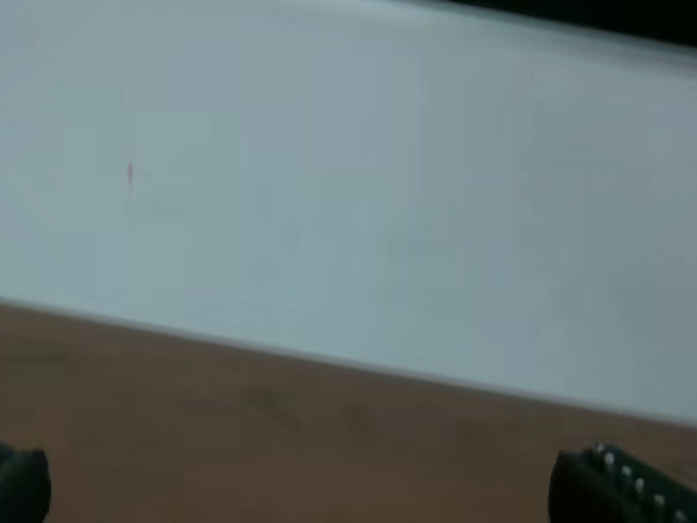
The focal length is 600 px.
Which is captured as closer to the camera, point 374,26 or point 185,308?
point 374,26

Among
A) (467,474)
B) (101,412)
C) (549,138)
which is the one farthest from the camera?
(549,138)

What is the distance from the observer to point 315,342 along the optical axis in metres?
0.640

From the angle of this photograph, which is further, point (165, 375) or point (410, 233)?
point (410, 233)

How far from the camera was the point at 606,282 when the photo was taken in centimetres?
63.5

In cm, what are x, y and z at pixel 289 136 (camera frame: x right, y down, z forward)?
(-5.8, -12.2, 58.0)

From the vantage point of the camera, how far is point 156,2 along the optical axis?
543mm

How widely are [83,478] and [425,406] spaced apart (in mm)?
326

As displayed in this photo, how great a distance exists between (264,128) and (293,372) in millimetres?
246

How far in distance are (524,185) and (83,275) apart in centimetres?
46.3

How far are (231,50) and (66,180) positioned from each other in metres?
0.212

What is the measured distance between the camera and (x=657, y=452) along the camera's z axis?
1.984ft

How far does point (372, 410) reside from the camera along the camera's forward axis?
568 mm

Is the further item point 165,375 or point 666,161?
point 666,161

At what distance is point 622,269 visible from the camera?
63.2cm

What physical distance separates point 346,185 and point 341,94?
0.289 ft

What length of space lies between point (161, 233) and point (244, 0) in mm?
239

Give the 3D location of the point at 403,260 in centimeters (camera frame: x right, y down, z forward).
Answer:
(5.5, -0.1, 61.9)

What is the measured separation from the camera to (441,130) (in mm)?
586

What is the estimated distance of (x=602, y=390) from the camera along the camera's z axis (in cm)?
66.8

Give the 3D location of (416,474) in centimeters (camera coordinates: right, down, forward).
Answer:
(5.4, 17.2, 48.3)

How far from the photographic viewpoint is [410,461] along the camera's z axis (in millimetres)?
499

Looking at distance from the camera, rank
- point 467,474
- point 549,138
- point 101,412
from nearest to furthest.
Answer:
point 101,412
point 467,474
point 549,138
